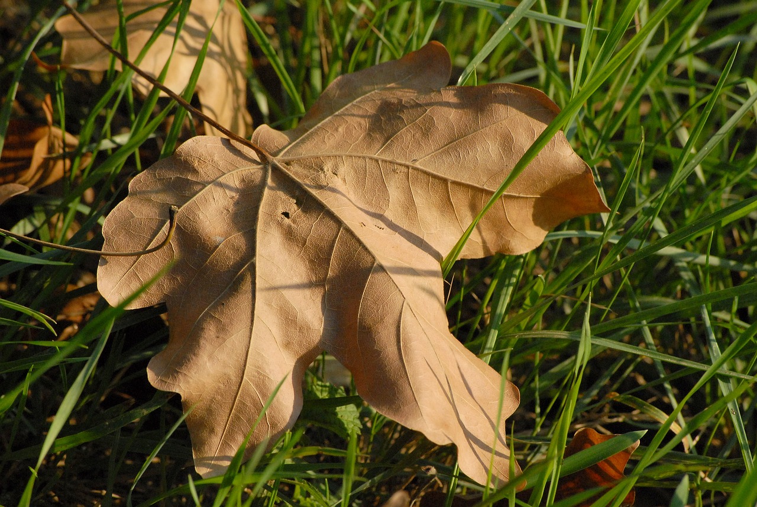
true width of the withered leaf fragment at <343, 254>: 0.105 metres
the withered leaf fragment at <343, 254> depth estimate: 0.198 metres
